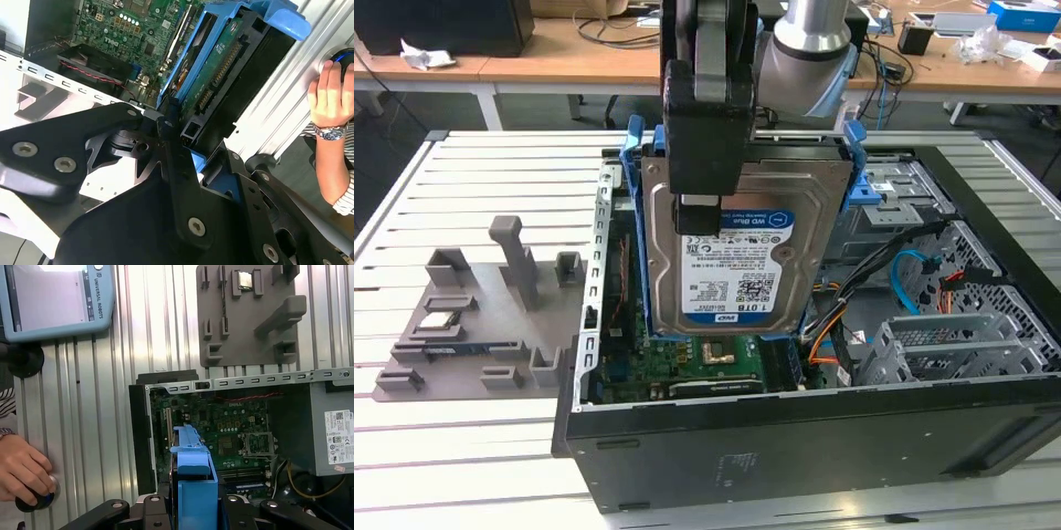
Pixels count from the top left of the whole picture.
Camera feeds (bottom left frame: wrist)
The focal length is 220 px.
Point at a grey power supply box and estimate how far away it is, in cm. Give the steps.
Pixel: (331, 430)
Edge pixels: (311, 383), (311, 473)
Span in the image = 473 - 383 = 90 px
True span: about 13.6 cm
Distance = focal length * true span / span in the image = 220 * 13.6 / 90 = 33.2 cm
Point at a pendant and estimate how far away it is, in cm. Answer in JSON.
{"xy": [52, 298], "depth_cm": 43.9}
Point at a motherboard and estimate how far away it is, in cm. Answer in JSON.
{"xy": [222, 430], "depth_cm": 44.8}
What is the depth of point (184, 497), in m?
0.121
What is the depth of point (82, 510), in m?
0.470
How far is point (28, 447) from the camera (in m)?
0.440
